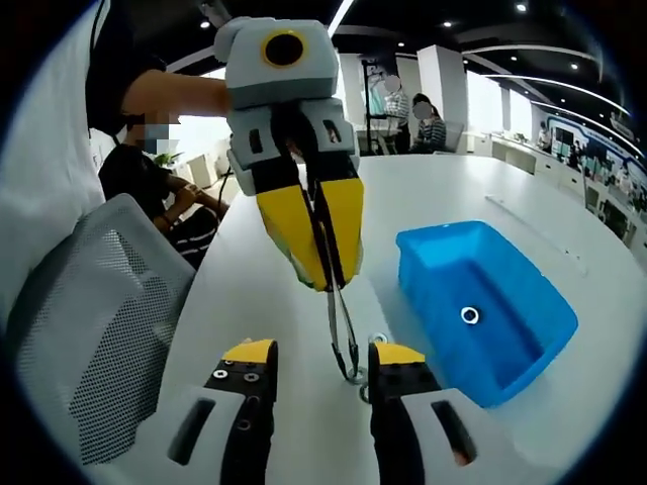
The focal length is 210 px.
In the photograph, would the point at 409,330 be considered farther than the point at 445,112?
No

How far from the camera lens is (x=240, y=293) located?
221 mm

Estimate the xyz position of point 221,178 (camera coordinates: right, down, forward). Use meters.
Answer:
(-2.197, -1.470, 4.030)

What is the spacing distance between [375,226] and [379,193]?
13.9cm

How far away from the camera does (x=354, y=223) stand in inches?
3.59

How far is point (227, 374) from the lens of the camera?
0.073 m

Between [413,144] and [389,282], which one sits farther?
[413,144]

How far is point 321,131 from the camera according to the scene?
11.3 cm

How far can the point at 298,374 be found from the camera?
0.463ft

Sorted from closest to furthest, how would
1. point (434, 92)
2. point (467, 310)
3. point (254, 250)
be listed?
point (467, 310)
point (254, 250)
point (434, 92)

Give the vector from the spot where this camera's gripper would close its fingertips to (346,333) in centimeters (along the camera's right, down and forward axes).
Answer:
(1.4, 1.1, 4.3)

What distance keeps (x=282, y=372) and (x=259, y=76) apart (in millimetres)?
210

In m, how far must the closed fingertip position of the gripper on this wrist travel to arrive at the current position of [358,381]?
0.042

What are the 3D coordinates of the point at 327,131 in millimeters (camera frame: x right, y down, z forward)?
(1, -68, 114)

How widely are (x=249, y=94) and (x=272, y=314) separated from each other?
186mm

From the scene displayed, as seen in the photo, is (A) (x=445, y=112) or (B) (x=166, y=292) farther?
(A) (x=445, y=112)

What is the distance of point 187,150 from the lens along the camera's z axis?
328.9 centimetres

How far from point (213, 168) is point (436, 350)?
463.0 cm

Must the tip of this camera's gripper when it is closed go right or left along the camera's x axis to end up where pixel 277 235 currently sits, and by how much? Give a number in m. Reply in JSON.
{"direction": "left", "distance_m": 0.024}

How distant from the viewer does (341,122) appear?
0.119 meters

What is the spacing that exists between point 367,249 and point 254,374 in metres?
0.213

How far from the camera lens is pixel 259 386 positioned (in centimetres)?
6.8

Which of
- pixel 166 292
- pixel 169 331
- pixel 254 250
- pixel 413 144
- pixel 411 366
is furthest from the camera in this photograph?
pixel 413 144

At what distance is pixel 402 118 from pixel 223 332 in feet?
8.882

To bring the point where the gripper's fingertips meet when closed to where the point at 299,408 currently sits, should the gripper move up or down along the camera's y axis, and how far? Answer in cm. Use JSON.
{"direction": "down", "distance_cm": 5.1}

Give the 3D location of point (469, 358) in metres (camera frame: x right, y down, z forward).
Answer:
(0.087, 0.067, 0.094)

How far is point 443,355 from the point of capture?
127mm
